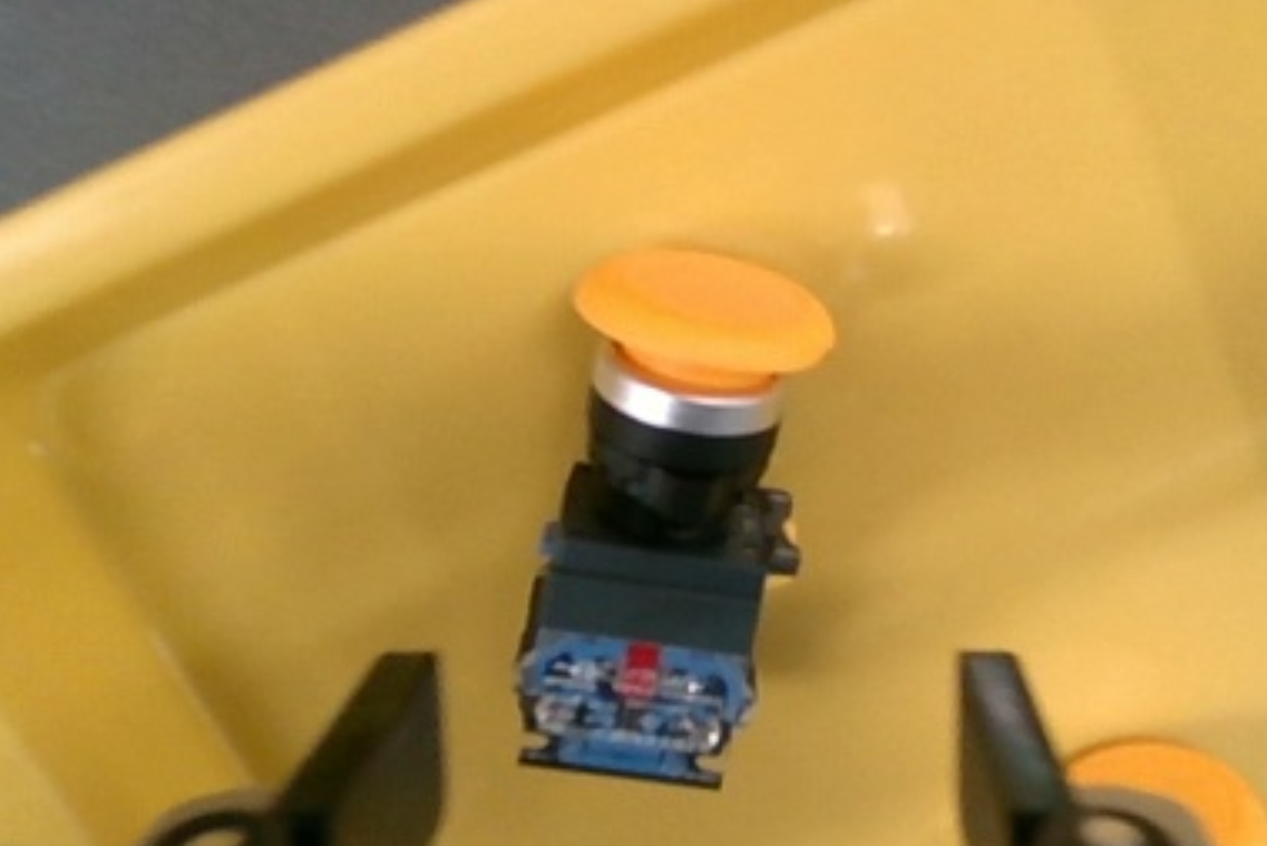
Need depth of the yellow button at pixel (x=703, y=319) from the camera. 18.0 centimeters
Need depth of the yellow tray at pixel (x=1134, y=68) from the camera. 21.0 centimeters
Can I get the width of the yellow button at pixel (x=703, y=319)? 3.6 centimeters
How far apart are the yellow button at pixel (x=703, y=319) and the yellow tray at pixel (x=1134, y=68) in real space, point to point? 8.5 centimeters
